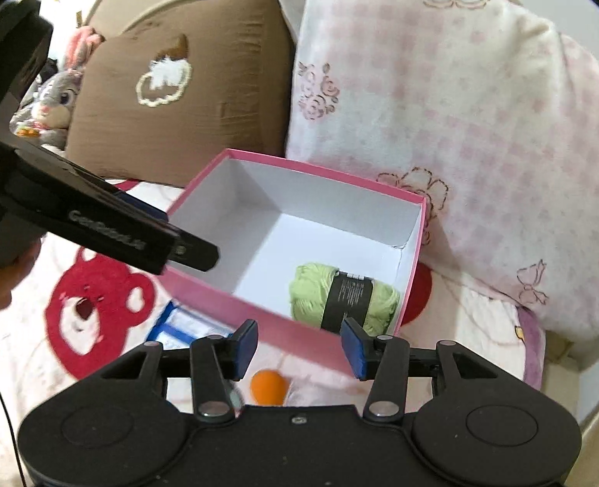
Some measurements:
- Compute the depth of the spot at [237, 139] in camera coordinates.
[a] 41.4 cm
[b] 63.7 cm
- a
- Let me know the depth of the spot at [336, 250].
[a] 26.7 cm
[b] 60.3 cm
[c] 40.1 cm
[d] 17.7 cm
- c
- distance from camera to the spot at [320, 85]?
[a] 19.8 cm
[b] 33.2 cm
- b
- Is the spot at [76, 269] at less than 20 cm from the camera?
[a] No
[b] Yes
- a
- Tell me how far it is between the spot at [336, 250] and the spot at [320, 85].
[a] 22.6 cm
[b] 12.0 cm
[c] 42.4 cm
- a
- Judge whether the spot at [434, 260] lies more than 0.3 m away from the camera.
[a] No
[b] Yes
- b
